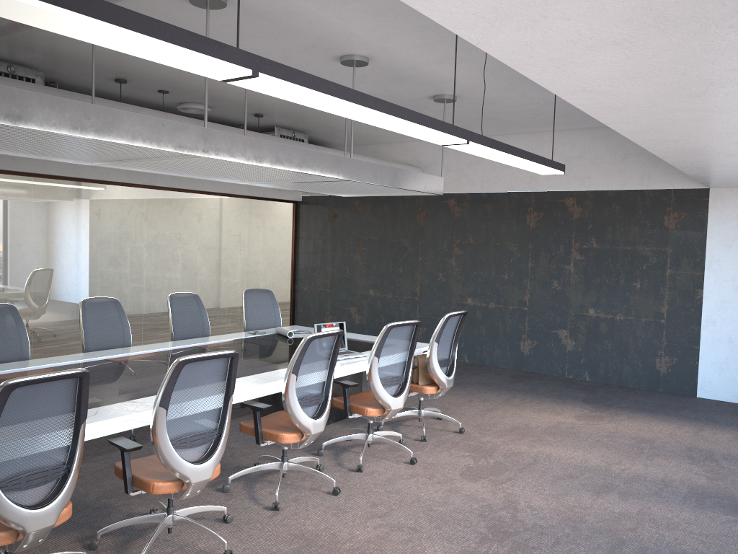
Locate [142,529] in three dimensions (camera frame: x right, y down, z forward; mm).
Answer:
(-1360, 1511, 3834)

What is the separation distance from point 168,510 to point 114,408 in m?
0.66

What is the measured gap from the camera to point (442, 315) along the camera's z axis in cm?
984

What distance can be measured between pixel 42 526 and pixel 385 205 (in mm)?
8090

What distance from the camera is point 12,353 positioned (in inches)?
203

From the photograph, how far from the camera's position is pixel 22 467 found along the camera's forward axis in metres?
2.85

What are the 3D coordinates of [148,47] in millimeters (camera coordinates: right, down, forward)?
(-815, -844, 2357)

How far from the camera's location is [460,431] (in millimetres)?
5973

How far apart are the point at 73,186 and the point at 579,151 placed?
660 centimetres

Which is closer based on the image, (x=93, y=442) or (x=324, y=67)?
(x=93, y=442)

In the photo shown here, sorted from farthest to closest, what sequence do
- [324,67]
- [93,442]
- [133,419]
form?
[324,67] > [93,442] > [133,419]

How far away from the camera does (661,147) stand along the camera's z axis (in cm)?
479

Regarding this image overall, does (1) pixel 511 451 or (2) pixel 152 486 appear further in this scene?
(1) pixel 511 451

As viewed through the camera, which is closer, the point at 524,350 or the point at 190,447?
the point at 190,447

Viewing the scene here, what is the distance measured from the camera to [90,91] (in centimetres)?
722

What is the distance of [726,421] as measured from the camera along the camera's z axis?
265 inches

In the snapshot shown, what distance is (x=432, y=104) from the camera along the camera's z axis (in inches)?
289

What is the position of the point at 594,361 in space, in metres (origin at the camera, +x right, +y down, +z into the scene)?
(3.01, 1.12, 8.52)

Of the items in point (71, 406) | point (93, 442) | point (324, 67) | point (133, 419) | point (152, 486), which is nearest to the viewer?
point (71, 406)

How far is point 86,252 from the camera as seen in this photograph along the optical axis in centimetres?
828

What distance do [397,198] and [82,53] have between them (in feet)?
18.1

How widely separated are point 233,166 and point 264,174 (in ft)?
1.68

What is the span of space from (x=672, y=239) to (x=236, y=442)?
5797mm
